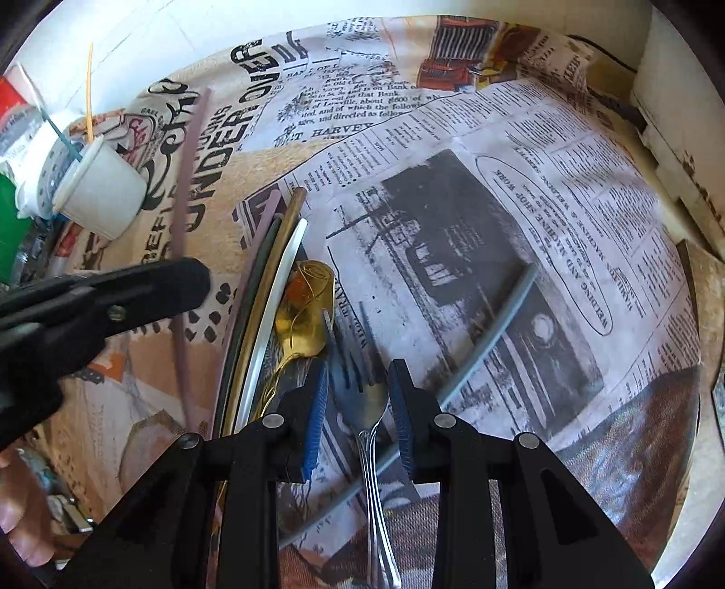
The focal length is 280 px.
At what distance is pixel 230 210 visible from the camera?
0.181 meters

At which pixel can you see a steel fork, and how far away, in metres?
[369,408], 0.123 metres

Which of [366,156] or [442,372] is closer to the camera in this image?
[442,372]

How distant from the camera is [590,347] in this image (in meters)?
0.106

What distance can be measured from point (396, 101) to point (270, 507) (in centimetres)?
25.7

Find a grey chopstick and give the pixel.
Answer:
[499, 331]

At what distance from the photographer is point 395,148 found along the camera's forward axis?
16.7 centimetres

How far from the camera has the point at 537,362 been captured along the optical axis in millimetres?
112

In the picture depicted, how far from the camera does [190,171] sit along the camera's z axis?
21.5 centimetres

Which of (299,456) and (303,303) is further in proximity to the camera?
(303,303)

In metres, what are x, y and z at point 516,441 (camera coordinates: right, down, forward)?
(0.047, 0.041, 0.063)

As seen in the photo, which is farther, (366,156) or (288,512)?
(366,156)

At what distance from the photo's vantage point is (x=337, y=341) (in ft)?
0.444

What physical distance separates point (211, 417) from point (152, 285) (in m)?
0.101

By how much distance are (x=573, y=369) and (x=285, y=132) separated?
0.851 feet

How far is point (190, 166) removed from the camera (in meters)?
0.218

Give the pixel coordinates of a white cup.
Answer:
(100,190)

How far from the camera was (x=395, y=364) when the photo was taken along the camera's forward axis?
113 millimetres

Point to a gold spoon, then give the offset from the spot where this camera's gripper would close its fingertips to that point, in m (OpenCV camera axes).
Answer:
(308, 308), offset (-0.023, -0.032, 0.004)

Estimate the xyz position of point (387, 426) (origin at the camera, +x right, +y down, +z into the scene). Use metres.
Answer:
(0.015, 0.059, 0.119)

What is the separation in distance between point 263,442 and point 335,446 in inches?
2.58
